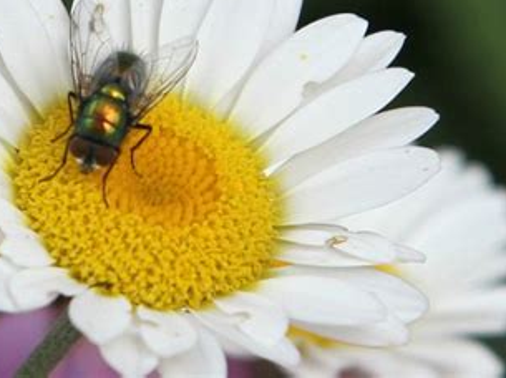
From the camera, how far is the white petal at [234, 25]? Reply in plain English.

Estimated at 15.9 centimeters.

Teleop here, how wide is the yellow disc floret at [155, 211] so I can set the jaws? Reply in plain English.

Best guess: 1.8 centimeters.

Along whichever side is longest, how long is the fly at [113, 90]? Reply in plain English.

Roughly 1.4 centimeters.

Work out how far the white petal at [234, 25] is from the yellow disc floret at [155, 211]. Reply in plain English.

Roughly 1.4 centimeters.

